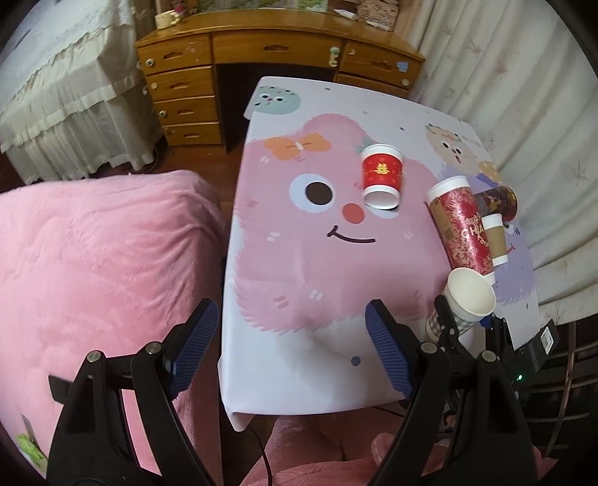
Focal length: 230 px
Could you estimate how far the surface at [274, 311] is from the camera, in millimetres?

Around 281 millimetres

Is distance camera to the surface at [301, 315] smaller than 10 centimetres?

No

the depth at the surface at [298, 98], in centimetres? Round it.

Around 50 centimetres

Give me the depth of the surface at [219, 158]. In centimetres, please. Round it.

Around 134 centimetres

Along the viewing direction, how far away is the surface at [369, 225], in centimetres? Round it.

Around 35 centimetres

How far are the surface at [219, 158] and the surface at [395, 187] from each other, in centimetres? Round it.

Around 127 centimetres

